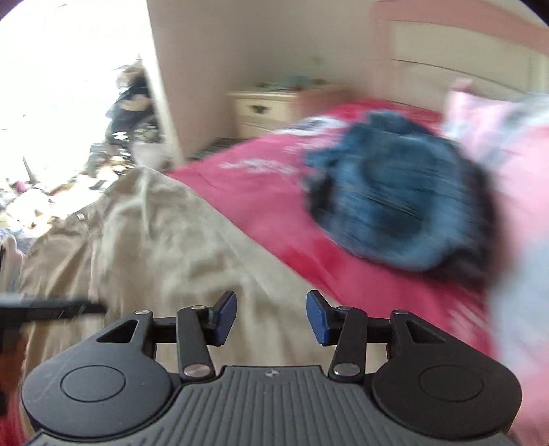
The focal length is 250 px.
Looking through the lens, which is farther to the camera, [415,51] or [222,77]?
[222,77]

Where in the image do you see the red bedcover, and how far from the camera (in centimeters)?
[268, 192], 48.0 centimeters

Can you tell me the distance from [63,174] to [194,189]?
283.5 cm

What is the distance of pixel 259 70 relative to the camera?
1.430 metres

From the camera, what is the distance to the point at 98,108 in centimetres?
210.3

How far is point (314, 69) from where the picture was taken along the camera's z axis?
1.244 metres

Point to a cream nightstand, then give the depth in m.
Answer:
[264,110], 1.161 m

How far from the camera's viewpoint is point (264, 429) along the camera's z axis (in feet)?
0.127

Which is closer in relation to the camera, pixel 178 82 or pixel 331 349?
pixel 331 349

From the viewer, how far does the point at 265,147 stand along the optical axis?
2.158ft

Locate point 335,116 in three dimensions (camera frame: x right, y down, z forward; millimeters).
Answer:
(217, -407, 805)

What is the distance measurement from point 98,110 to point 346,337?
3.146 metres

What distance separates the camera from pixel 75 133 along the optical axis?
2.065m

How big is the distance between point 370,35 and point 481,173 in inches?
40.20

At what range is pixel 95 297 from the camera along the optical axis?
0.302 metres

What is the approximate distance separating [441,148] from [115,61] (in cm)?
313.5

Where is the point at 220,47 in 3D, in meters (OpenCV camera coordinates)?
(-0.314, -1.125, 1.225)

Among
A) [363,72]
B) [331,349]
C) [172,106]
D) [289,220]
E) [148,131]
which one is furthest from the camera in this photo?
[148,131]

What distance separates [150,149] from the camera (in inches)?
59.27
